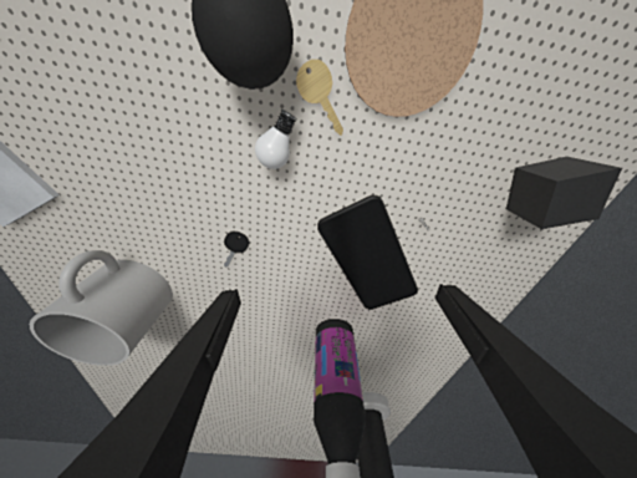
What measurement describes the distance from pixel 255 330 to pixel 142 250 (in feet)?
0.582

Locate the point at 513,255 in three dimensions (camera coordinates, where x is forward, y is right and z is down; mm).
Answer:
(248, 220, 19)

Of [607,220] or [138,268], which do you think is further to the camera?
[607,220]

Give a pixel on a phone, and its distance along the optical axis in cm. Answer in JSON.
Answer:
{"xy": [368, 252], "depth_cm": 23.7}

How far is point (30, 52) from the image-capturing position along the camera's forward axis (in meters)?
0.159

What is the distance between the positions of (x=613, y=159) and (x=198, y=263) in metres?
0.418

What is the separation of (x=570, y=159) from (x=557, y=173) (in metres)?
0.033

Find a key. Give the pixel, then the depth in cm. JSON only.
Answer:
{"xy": [317, 89], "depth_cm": 16.6}

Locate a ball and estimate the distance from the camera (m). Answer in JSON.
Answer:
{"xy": [245, 39], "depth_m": 0.113}

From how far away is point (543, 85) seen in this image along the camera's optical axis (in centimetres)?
16.6

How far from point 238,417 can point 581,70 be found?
70.7cm

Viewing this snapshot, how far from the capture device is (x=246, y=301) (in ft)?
0.955

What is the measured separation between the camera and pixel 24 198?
0.211 m

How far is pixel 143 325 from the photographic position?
23.6 centimetres

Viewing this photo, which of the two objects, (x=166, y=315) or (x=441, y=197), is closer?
(x=441, y=197)

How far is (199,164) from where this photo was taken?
19.9cm

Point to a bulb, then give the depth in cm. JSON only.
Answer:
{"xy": [276, 142], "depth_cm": 16.7}

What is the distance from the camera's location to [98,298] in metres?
0.211

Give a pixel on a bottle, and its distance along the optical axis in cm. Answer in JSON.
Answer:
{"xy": [337, 397], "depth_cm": 22.3}

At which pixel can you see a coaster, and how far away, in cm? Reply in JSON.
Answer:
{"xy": [409, 50], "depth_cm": 15.3}

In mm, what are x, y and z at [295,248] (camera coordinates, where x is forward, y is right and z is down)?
(246, -26, 10)

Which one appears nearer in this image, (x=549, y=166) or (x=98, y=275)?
(x=549, y=166)

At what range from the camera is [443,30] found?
5.82 inches
